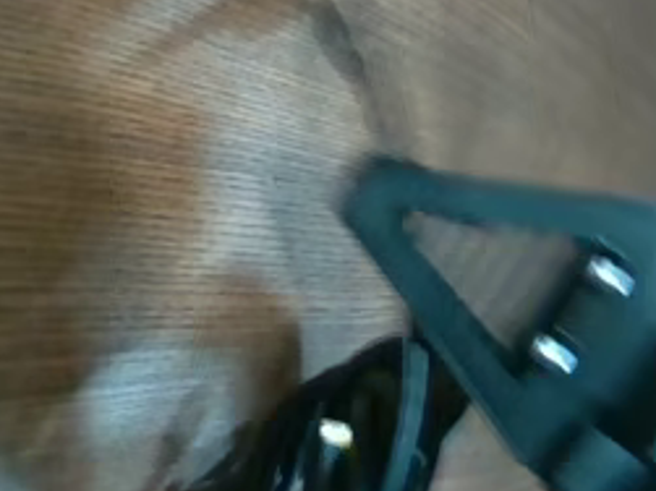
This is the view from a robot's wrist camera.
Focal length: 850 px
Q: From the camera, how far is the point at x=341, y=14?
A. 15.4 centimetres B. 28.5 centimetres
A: B. 28.5 centimetres
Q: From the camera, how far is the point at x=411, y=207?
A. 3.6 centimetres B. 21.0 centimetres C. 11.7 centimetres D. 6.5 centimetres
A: B. 21.0 centimetres
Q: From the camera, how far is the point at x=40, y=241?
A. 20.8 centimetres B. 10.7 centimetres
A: A. 20.8 centimetres
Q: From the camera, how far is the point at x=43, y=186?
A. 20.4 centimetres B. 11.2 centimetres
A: A. 20.4 centimetres
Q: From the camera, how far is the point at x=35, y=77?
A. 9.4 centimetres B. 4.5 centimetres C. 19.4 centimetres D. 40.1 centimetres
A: C. 19.4 centimetres
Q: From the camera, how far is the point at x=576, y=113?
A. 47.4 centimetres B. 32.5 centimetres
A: A. 47.4 centimetres
